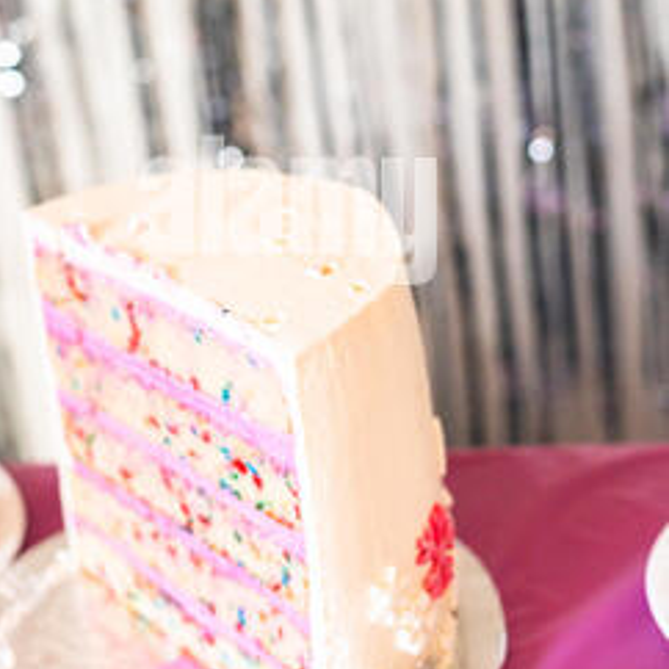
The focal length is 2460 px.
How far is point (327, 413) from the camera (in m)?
0.955
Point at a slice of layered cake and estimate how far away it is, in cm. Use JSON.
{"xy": [255, 438], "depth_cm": 98.6}
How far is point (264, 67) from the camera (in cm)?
133.1
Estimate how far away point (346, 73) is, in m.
1.324
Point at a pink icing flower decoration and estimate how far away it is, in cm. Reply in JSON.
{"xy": [438, 551], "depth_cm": 102.2}
